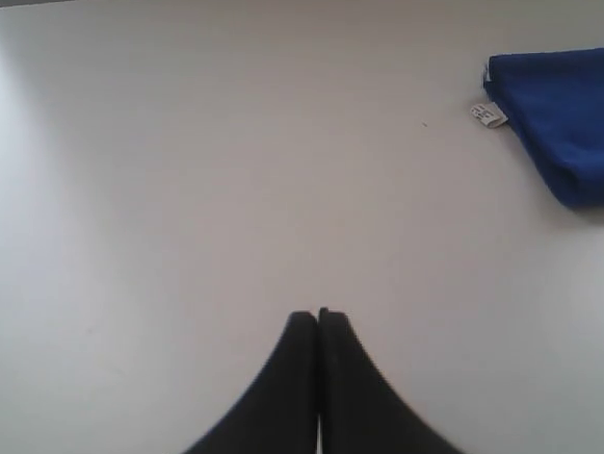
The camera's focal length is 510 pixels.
Is pixel 153,396 or is the towel at pixel 583,122 the farther one from the camera?
Answer: towel at pixel 583,122
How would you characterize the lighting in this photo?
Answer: The lighting is soft and rather dim, with gentle variations in brightness across the surface.
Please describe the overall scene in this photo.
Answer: The photo shows a mostly bare, pale, smooth surface viewed from above. A folded dark blue cloth with a small tag lies at the upper right, partly cut off by the edge of the frame. The dark tip of the gripper is visible at the bottom center.
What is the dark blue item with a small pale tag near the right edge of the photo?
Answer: It appears to be a folded piece of cloth, such as a towel.
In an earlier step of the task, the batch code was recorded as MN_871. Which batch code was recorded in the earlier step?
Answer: The recorded batch code was MN_871.
